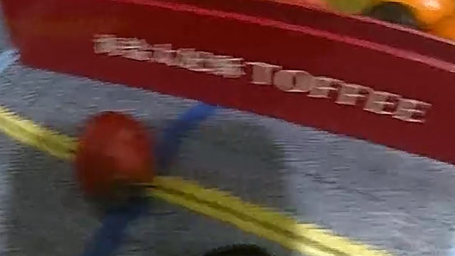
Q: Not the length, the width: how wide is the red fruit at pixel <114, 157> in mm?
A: 25 mm
